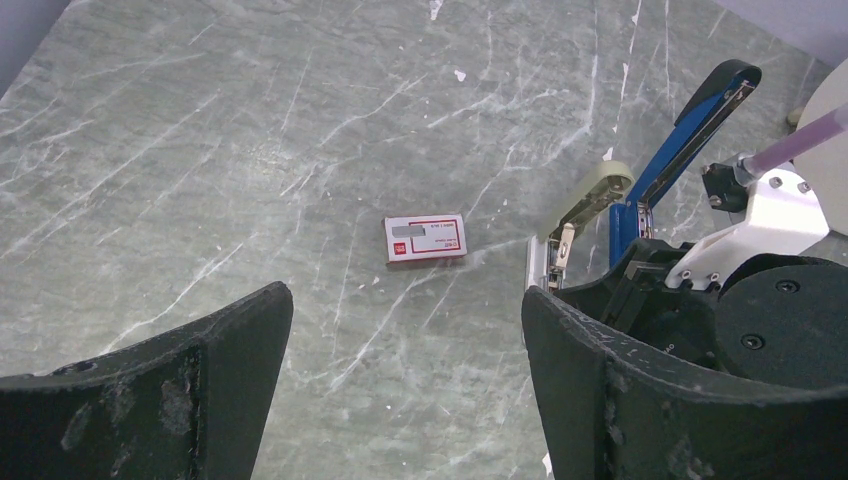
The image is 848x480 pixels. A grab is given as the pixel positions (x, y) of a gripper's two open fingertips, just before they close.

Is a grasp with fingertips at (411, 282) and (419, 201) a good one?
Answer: Yes

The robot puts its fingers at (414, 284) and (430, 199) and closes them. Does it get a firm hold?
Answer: Yes

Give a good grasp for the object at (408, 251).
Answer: [[417, 208], [426, 273]]

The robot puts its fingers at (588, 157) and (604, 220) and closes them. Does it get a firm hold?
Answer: Yes

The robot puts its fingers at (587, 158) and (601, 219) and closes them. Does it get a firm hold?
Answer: Yes

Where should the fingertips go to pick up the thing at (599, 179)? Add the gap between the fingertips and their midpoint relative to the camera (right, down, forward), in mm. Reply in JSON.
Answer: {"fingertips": [[573, 154], [605, 232]], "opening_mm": 64, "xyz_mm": [128, -38, 331]}

